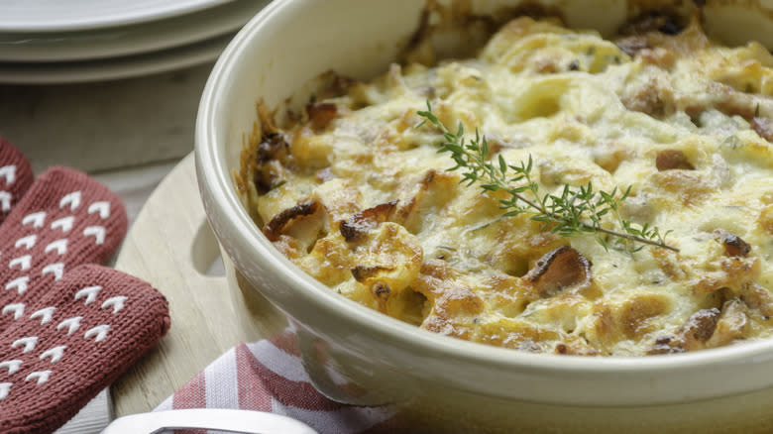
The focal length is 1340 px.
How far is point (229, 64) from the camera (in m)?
0.443
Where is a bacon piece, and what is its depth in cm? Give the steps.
Position in the image: (559, 271)
Opposite edges: (526, 281), (590, 262)
Span in the image = √((590 - 526)² + (281 - 262)²) = 67 px
True span ≈ 2.0 cm
Distance = focal length × true span / span in the image = 1340 × 2.0 / 67 = 40.0 cm
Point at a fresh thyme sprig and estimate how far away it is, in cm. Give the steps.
Position in the image: (545, 206)
Opposite edges: (416, 127), (678, 250)
Span in the image = √((678 - 416)² + (250 - 127)²) = 289 px
True span ≈ 8.9 cm
Distance = focal length × true span / span in the image = 1340 × 8.9 / 289 = 41.3 cm
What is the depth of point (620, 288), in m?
0.398
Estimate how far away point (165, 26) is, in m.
0.577
